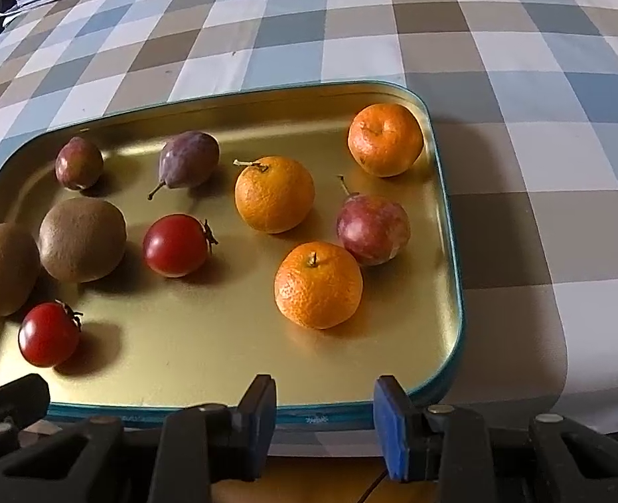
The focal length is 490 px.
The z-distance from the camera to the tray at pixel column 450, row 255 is 0.219 metres.
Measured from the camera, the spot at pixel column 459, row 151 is 0.298 metres away.
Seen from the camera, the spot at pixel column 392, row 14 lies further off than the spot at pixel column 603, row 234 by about 0.175 metres.
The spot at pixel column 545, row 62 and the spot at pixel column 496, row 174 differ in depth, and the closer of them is the spot at pixel column 496, row 174.
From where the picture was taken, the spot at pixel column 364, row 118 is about 0.278 metres away.
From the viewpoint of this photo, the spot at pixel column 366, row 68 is 0.368 metres away.
